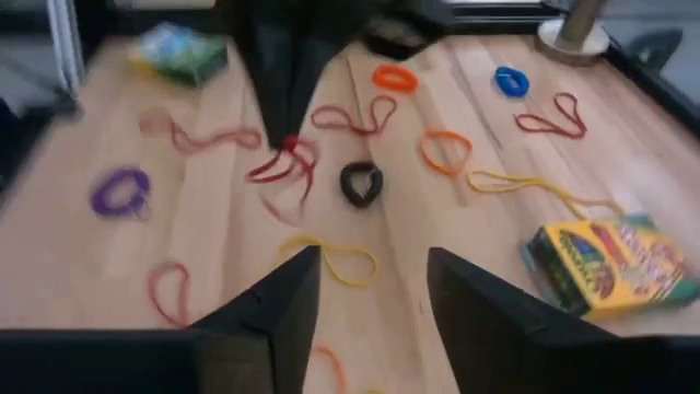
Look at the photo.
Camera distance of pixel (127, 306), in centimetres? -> About 25.6 cm from the camera.
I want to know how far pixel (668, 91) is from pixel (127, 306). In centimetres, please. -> Estimated: 63.9 cm.
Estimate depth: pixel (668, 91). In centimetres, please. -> Close to 44.6 cm.
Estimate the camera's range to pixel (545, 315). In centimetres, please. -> Looks like 6.4 cm.
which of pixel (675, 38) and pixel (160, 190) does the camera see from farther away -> Pixel (675, 38) is deeper.
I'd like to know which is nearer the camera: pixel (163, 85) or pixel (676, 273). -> Pixel (676, 273), I think.
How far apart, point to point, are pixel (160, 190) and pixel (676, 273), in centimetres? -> About 42.8 cm.
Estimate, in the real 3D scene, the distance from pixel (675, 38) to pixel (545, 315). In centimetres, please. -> Just about 65.4 cm.
